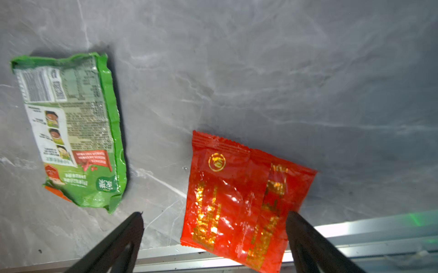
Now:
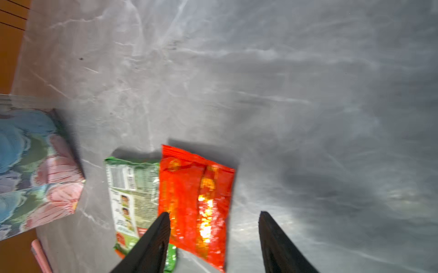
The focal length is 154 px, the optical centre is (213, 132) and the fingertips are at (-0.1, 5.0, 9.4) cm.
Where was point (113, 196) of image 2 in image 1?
[34, 116]
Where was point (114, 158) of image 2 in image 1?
[27, 58]
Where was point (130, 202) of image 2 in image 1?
[59, 119]
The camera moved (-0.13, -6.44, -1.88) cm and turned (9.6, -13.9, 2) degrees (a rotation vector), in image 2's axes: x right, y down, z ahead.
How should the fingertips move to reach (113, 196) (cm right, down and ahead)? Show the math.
In image 1: (34, 116)
Lens distortion: small, but non-square pixels can throw off triangulation
Depth ≈ 21.5 cm
Right of the camera ≈ -13.9 cm
Down from the camera ≈ 8.5 cm
Offset = (right, down, depth) - fingertips = (-13.9, 8.5, 21.5) - (-0.1, 5.0, 9.4) = (-13.8, 3.5, 12.1) cm
Between the fingers? no
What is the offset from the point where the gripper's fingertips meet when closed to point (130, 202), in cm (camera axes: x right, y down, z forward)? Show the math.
In image 1: (59, 119)
Lens distortion: small, but non-square pixels can throw off triangulation
Depth ≈ 19.9 cm
Right of the camera ≈ -10.8 cm
Down from the camera ≈ 8.5 cm
Offset = (right, down, depth) - fingertips = (-10.8, 8.5, 19.9) - (-0.1, 5.0, 9.4) = (-10.7, 3.5, 10.5) cm
Between the fingers? no
